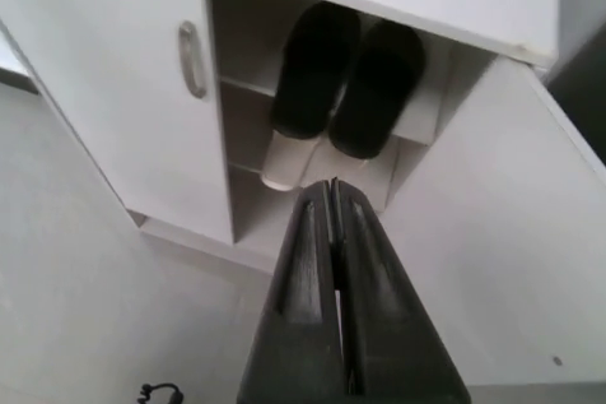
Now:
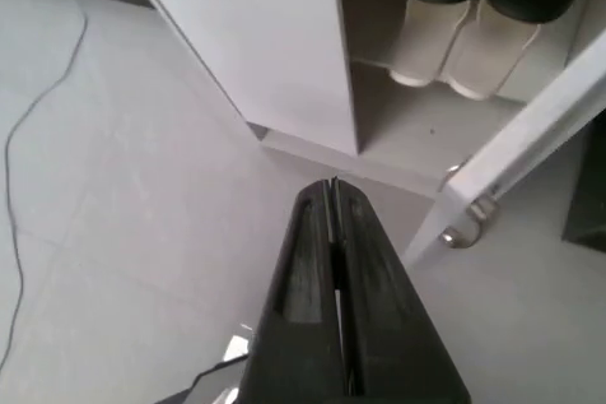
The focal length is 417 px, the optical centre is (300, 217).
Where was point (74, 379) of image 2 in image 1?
out of view
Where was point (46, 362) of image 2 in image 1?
out of view
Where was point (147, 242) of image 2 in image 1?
[0, 332]
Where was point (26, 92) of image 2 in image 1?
out of view
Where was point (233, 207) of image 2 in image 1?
[106, 292]
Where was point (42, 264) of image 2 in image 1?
out of view
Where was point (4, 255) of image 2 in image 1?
out of view
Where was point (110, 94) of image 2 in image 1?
out of view
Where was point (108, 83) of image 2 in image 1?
out of view
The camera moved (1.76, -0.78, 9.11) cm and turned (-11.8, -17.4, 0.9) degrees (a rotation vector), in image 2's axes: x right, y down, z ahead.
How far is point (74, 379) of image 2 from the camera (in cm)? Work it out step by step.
Match in image 1: out of view, so can't triangulate
Depth ≈ 90.4 cm
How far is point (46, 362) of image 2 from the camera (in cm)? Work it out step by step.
Match in image 1: out of view, so can't triangulate
Depth ≈ 92.4 cm
